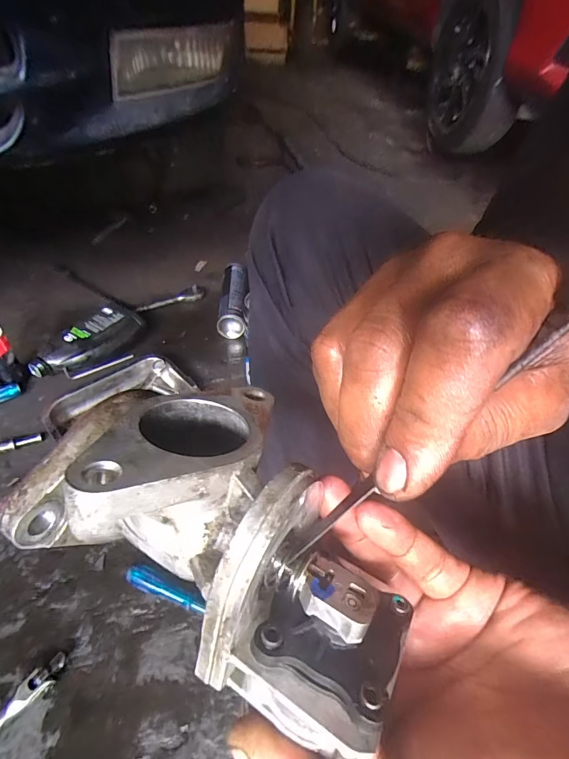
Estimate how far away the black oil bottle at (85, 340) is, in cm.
83.2
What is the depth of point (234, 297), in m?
0.939
